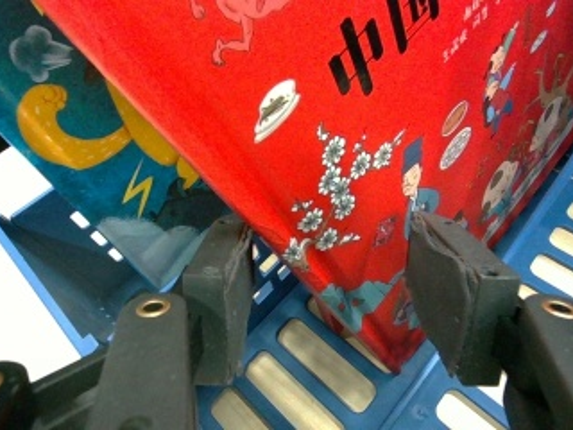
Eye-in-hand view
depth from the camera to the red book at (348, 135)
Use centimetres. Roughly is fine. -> 9 centimetres
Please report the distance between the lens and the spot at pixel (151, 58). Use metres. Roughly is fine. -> 0.07 metres
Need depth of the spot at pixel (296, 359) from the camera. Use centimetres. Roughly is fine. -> 20 centimetres
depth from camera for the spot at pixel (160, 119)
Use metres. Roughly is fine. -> 0.08 metres
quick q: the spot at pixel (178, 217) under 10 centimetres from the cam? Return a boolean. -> false
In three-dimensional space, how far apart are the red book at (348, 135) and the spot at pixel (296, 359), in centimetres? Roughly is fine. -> 15 centimetres
